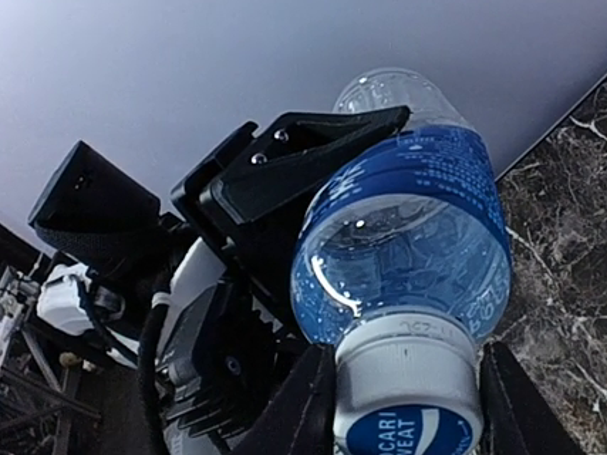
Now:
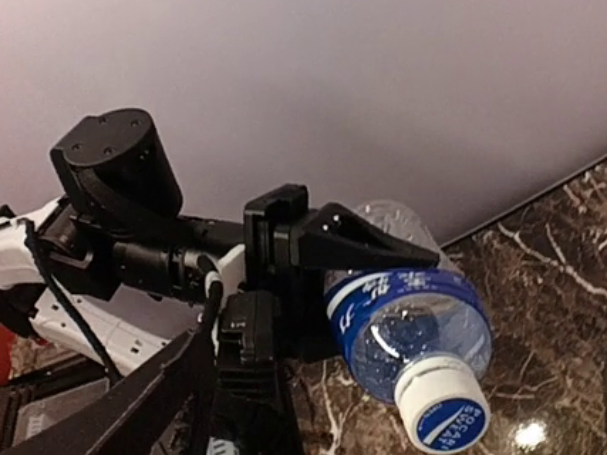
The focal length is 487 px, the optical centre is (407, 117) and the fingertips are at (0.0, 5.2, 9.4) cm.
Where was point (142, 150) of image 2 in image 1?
[75, 179]
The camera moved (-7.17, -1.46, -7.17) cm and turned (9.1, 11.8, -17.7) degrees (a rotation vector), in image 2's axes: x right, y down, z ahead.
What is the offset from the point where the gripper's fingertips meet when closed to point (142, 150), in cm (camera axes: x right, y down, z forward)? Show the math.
Same point in image 1: (75, 179)
Lens distortion: too large to triangulate
Depth by eye ~ 23.6 cm
Right of the camera ~ -14.3 cm
Down from the camera ~ 1.7 cm
Offset = (right, down, depth) - fingertips = (-14.3, 1.7, 23.6) - (0.0, 5.2, 9.4) = (-14.3, -3.5, 14.2) cm
Is that point where the fingertips would close? no
